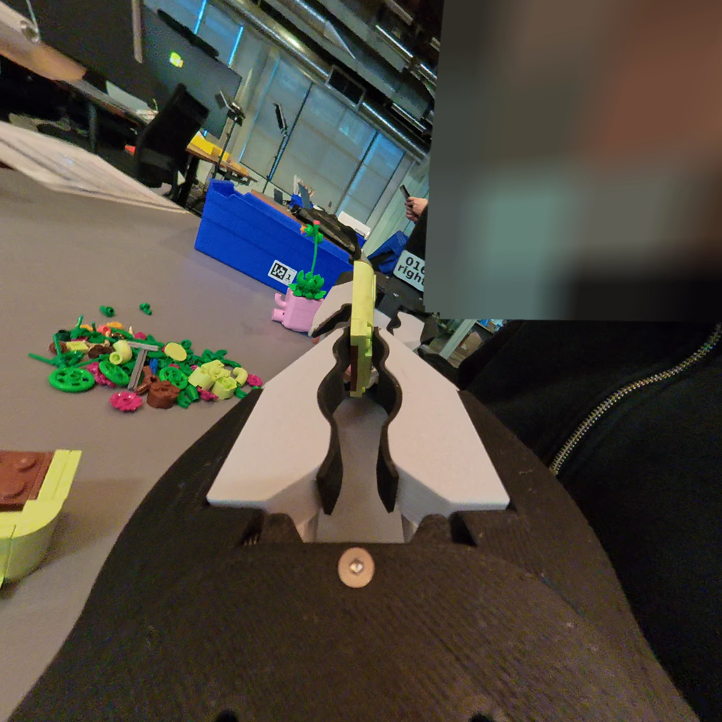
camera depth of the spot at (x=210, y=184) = 43.0 cm
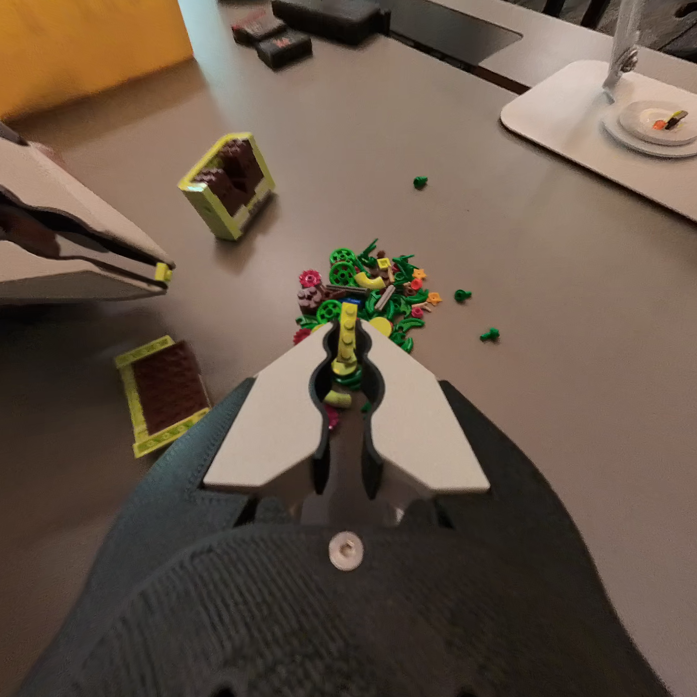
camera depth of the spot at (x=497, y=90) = 30.3 cm
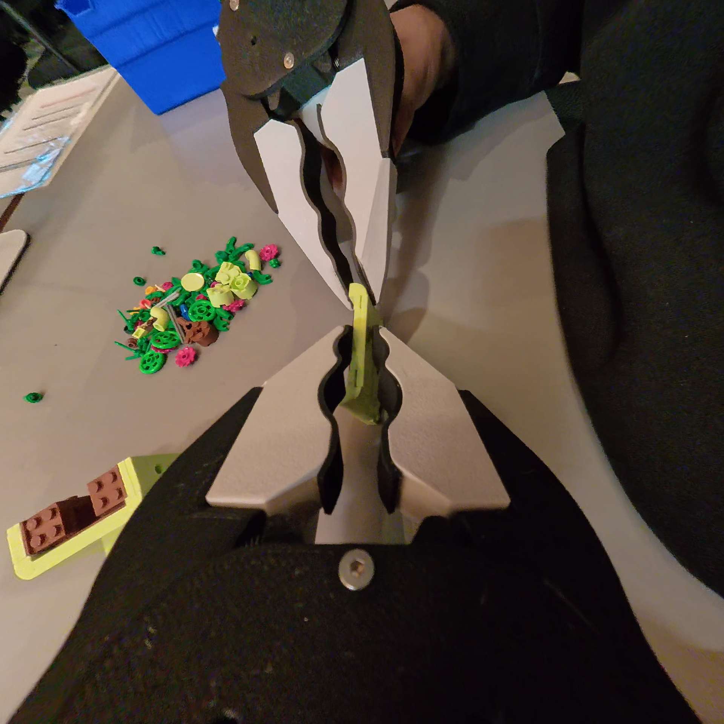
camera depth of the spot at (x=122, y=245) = 28.7 cm
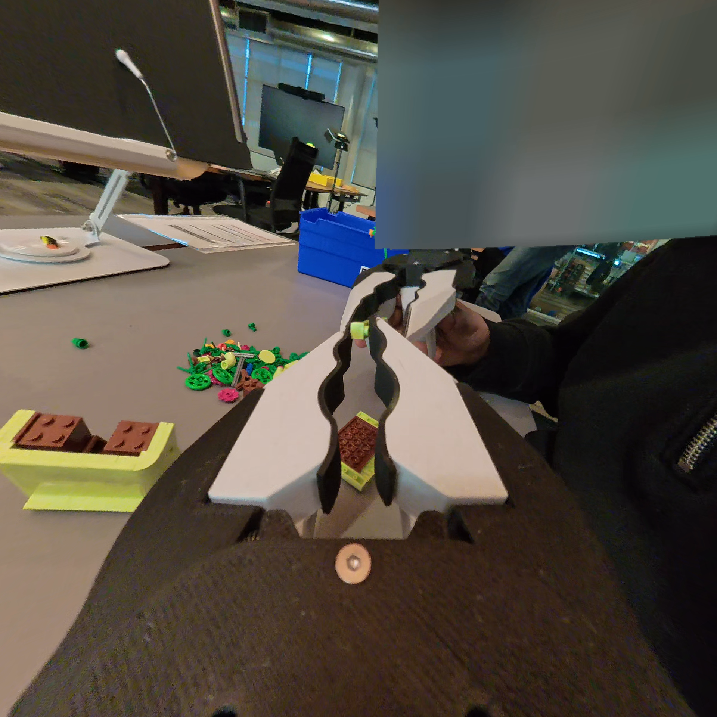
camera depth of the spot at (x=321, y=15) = 412.8 cm
